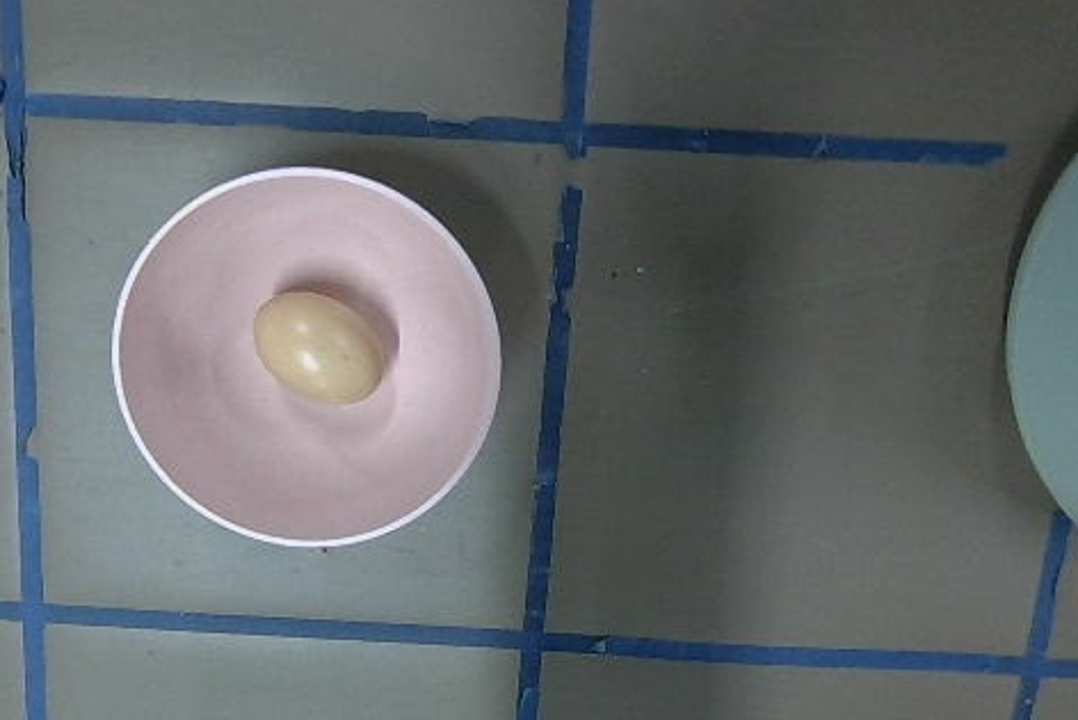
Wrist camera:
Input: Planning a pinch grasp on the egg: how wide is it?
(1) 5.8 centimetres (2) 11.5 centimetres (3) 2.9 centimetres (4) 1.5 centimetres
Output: (1)
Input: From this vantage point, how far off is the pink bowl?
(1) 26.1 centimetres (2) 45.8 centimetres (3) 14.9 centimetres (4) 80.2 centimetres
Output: (2)
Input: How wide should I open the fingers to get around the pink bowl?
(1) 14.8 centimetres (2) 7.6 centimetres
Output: (1)
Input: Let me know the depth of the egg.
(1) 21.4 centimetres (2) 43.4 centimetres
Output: (2)
